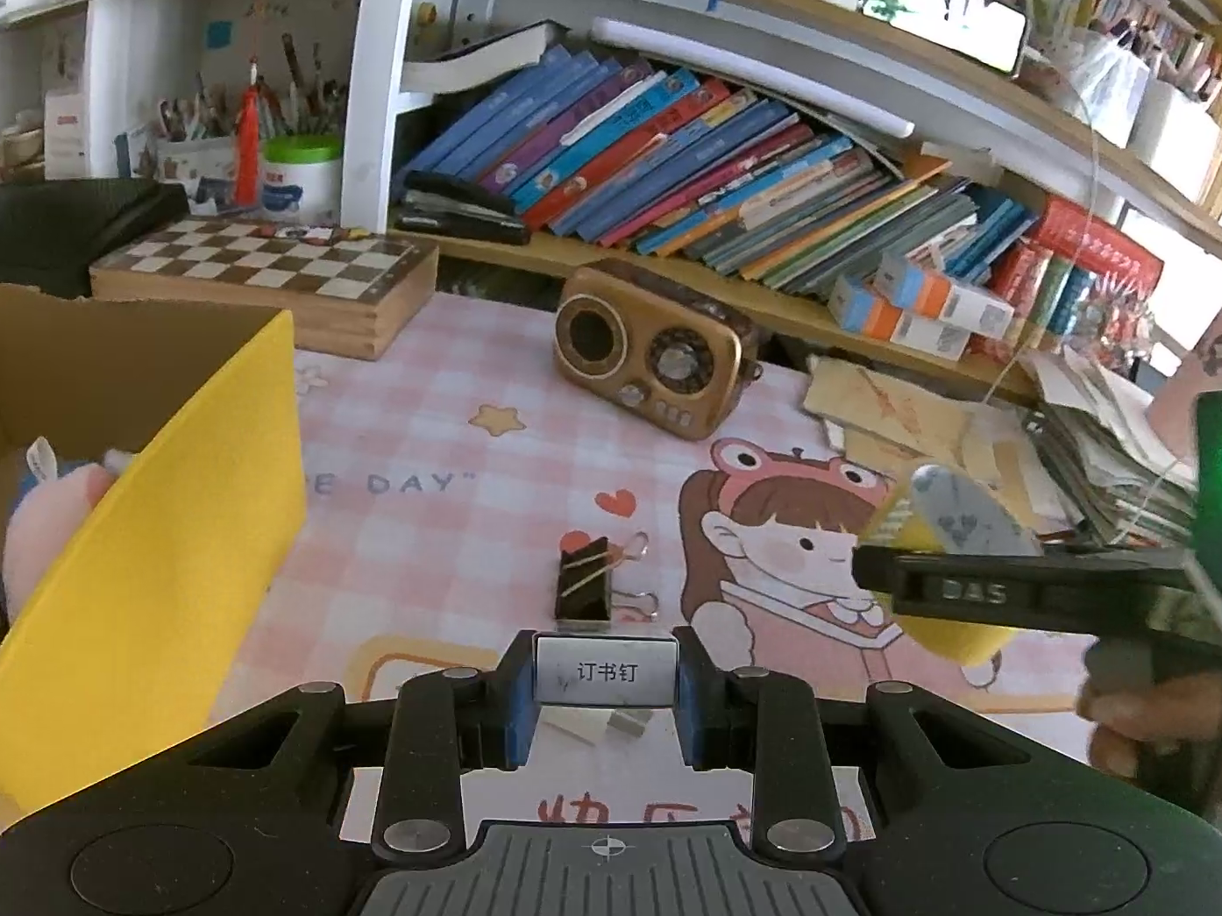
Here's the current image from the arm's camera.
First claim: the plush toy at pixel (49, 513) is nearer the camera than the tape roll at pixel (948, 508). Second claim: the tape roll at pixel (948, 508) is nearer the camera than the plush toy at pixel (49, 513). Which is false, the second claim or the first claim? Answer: the second claim
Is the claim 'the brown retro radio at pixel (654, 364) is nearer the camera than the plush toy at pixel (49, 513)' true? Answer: no
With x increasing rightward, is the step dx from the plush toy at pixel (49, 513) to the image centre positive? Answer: yes
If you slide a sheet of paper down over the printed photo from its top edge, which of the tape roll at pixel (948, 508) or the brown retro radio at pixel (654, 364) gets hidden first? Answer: the brown retro radio
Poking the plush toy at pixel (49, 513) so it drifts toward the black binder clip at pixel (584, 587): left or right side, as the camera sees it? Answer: left
